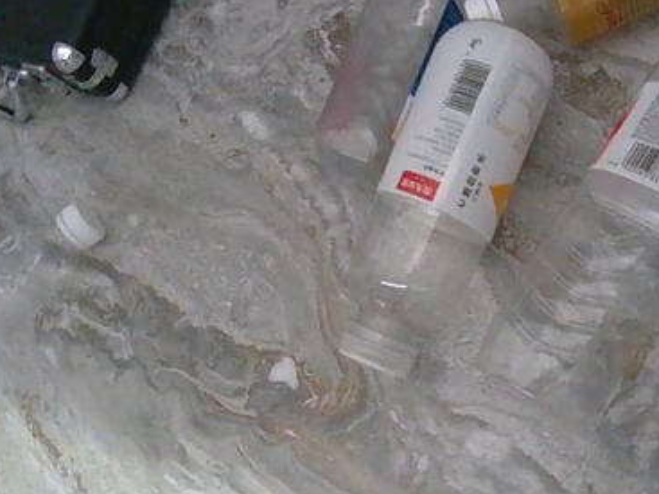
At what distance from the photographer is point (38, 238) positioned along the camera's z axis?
0.57 metres

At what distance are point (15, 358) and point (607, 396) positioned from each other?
429mm

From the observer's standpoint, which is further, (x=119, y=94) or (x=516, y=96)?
(x=119, y=94)

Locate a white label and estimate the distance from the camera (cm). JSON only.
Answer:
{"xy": [460, 153], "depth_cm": 34.8}

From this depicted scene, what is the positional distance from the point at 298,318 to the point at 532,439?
0.526 ft

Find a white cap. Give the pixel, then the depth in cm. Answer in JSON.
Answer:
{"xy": [74, 229], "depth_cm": 54.7}

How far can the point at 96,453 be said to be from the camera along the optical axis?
1.557ft

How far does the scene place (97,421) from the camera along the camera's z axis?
1.583 feet

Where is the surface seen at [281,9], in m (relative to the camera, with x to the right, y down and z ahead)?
(-0.034, -0.169, 0.526)

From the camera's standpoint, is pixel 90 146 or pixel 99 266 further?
pixel 90 146

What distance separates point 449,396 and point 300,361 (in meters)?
0.10

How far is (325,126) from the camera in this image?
403mm

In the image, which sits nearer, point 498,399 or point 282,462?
point 498,399

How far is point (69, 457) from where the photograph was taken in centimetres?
48.4

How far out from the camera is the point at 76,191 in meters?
0.56

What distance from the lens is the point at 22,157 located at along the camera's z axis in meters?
0.61

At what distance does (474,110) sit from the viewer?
0.35 m

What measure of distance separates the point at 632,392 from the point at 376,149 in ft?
0.60

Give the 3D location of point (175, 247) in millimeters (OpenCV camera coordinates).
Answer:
(-107, 1, 500)
